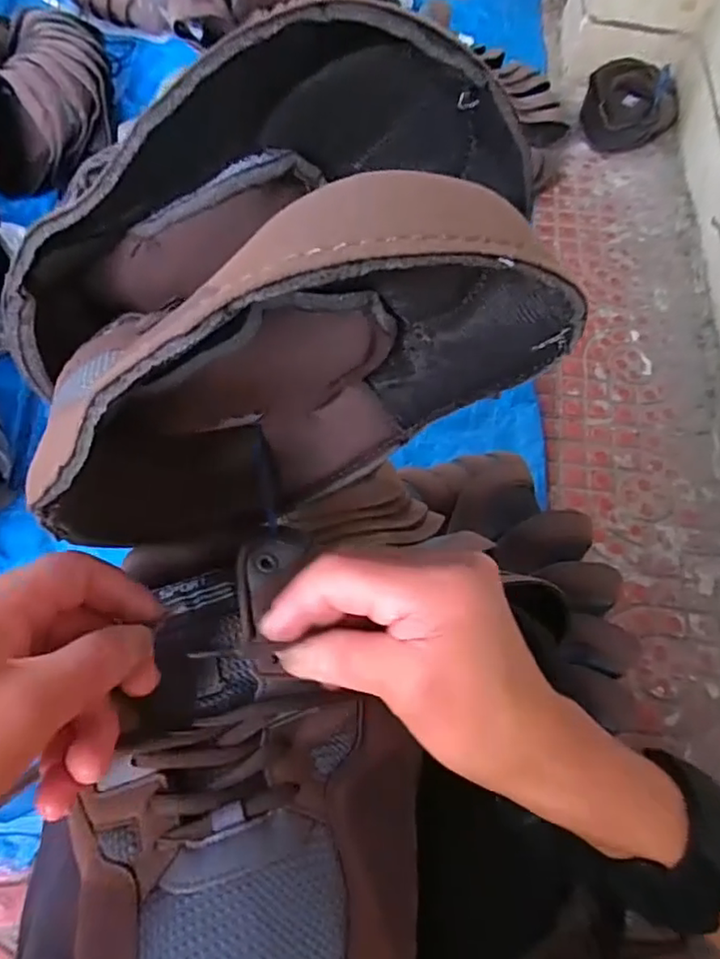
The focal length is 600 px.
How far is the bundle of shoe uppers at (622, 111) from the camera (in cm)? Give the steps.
Edge pixels: (580, 110), (678, 110)
Real size: about 19.8 cm
Apparent size = 678 - 580 = 98 px
Depth = focal length * real size / apparent size = 600 * 19.8 / 98 = 121.2 cm
